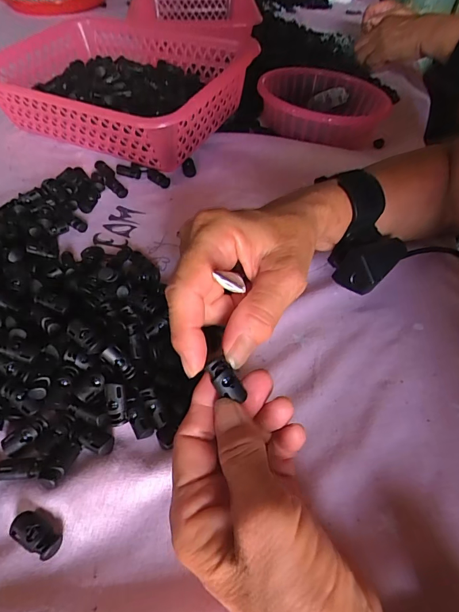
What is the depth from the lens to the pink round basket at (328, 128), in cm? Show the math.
Opposite edges: (257, 86), (391, 110)
Real size parallel to the image plane: about 17.9 cm
Size in pixels = sqrt((391 - 257)^2 + (110 - 86)^2) = 136 px
Focal length: about 380 px
Distance = focal length * real size / size in pixels = 380 * 17.9 / 136 = 50.0 cm
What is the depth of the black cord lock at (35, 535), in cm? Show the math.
Opposite edges: (14, 517), (60, 547)
Real size parallel to the image plane: about 2.9 cm
Size in pixels = sqrt((60 - 14)^2 + (547 - 517)^2) = 55 px
Distance = focal length * real size / size in pixels = 380 * 2.9 / 55 = 20.0 cm
